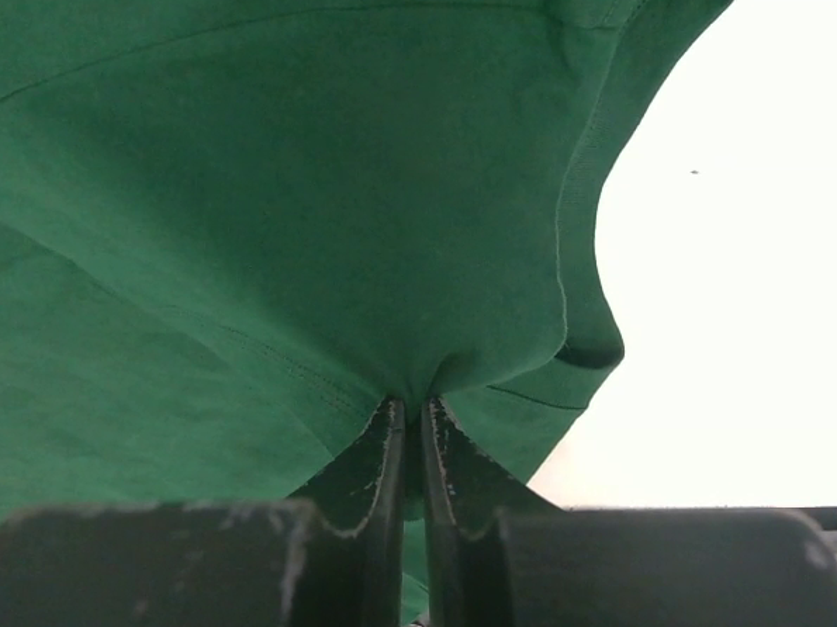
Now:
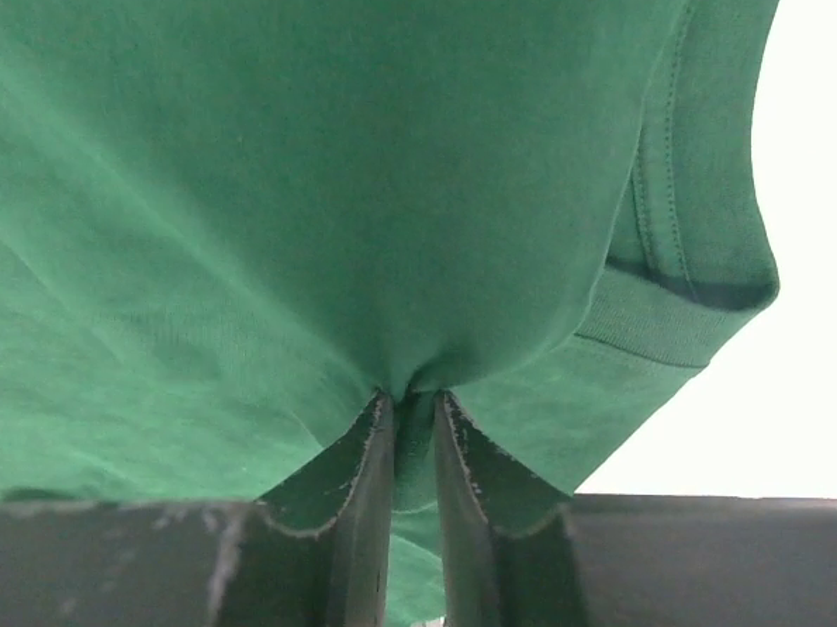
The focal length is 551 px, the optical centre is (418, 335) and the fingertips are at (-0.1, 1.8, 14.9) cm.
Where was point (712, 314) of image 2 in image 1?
[584, 371]
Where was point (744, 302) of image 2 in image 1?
[604, 362]
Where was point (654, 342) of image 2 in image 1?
[549, 392]
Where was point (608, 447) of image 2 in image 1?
[527, 474]
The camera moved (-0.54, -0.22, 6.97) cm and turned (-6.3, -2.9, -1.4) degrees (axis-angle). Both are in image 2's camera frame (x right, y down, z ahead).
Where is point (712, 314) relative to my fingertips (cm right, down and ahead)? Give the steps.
Match in image 1: (584, 371)
Lens distortion: small
Without the rotation = (584, 371) rotated by (6.3, 2.9, 1.4) degrees = (614, 315)
Disparity in x = 614 - 712 = -98 px
Pixels from centre = 614 - 418 = 196 px
Depth = (focal length × move right - pixels from centre × move ahead) / disparity = (551 × (-0.54) - 196 × 6.97) / (-98) = (-297.54 - 1366.12) / (-98) = -1663.66 / (-98) = 17.0 cm
Right of the camera = (x - centre x) × depth / focal length = (712 - 418) × 17.0 / 551 = 9.1 cm
Down from the camera = (y - centre y) × depth / focal length = (314 - 335) × 17.0 / 551 = -0.6 cm
From the fingertips = (right, down, depth) - fingertips = (9.1, -0.6, 17.0) - (-0.1, 1.8, 14.9) = (9.2, -2.4, 2.1) cm
Would the fingertips close on that exact spot? no
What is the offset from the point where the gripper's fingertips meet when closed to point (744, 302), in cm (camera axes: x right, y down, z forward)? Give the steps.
Match in image 1: (604, 362)
Lens distortion: small
Without the rotation = (604, 362) rotated by (6.3, 2.9, 1.4) degrees = (636, 306)
Disparity in x = 636 - 744 = -108 px
Pixels from centre = 636 - 418 = 218 px
Depth = (focal length × move right - pixels from centre × move ahead) / disparity = (551 × (-0.54) - 218 × 6.97) / (-108) = (-297.54 - 1519.46) / (-108) = -1817 / (-108) = 16.8 cm
Right of the camera = (x - centre x) × depth / focal length = (744 - 418) × 16.8 / 551 = 9.9 cm
Down from the camera = (y - centre y) × depth / focal length = (302 - 335) × 16.8 / 551 = -1.0 cm
From the fingertips = (right, down, depth) - fingertips = (9.9, -1.0, 16.8) - (-0.1, 1.8, 14.9) = (10.0, -2.8, 1.9) cm
Would the fingertips close on that exact spot? no
